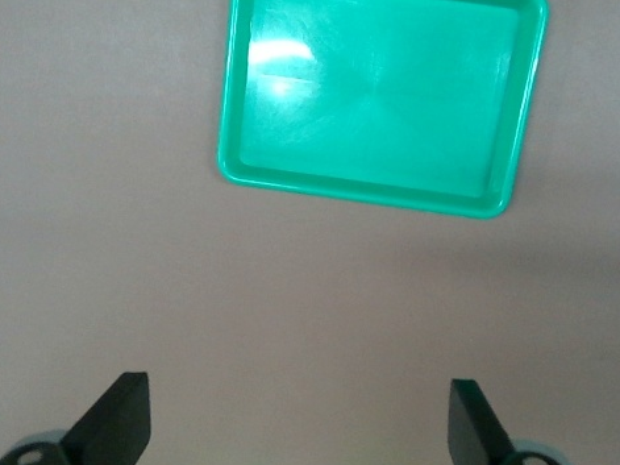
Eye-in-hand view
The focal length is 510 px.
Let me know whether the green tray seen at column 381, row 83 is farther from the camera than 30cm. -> Yep.
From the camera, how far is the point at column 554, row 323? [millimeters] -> Around 624mm.
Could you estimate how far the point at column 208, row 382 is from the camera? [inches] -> Looks like 27.0in.
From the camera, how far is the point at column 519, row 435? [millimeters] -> It's 666mm away.
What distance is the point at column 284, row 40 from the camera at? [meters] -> Approximately 0.568m.
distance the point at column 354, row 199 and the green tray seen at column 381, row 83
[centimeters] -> It comes to 13.5cm.
